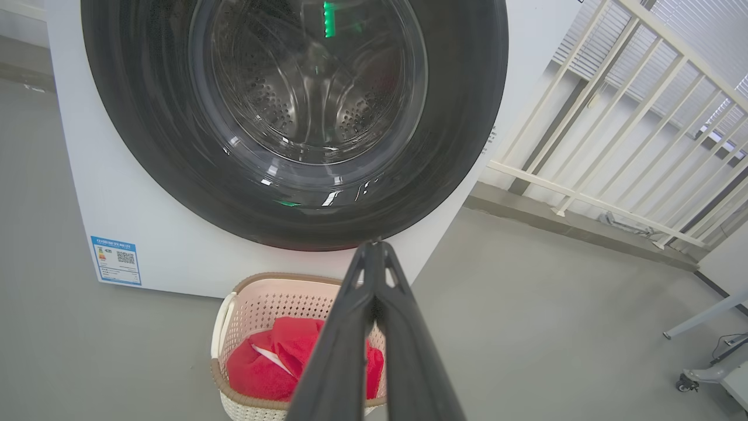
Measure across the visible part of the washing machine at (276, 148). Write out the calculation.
Physical size ≈ 60.1 cm
Opposite edges: (67, 148), (494, 148)
Apparent size = 494 - 67 = 427 px
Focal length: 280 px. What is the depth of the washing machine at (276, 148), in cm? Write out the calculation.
Depth = focal length × physical size / apparent size = 280 × 60.1 / 427 = 39.4 cm
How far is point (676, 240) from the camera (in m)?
1.907
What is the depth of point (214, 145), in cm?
37.9
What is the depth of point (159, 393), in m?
0.398
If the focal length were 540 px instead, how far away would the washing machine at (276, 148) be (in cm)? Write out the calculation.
Depth = focal length × physical size / apparent size = 540 × 60.1 / 427 = 76.0 cm
